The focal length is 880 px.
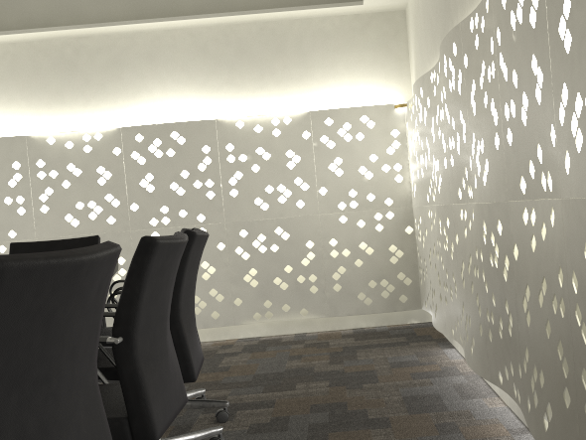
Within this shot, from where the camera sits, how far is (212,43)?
5.71m

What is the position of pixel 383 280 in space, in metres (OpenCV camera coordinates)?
(0.59, 0.39, 5.68)

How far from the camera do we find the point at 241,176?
571cm

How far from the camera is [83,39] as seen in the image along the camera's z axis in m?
5.75

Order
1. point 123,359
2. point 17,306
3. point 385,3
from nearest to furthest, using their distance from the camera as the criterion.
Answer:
point 17,306
point 123,359
point 385,3

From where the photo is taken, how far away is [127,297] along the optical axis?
1899 millimetres

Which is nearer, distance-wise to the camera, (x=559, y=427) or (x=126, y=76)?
(x=559, y=427)

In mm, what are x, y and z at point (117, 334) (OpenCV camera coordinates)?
(-373, 244, 1900)

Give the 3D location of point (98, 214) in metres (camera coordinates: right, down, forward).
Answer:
(-1.21, -0.04, 5.60)

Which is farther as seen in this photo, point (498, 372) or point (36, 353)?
point (498, 372)

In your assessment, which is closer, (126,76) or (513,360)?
(513,360)

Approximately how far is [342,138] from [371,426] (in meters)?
2.73

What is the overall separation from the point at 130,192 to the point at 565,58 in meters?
4.10

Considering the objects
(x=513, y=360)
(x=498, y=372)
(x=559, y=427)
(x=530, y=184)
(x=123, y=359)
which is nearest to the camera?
(x=123, y=359)

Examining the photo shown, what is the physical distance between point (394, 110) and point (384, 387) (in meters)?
2.28

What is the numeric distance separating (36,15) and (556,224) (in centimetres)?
454

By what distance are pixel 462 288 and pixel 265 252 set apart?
2.11m

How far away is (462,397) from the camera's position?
11.2 feet

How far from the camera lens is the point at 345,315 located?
5.54 metres

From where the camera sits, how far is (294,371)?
433 cm

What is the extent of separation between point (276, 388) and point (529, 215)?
6.25 ft

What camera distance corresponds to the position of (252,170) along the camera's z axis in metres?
5.57

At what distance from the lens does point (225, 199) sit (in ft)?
18.3
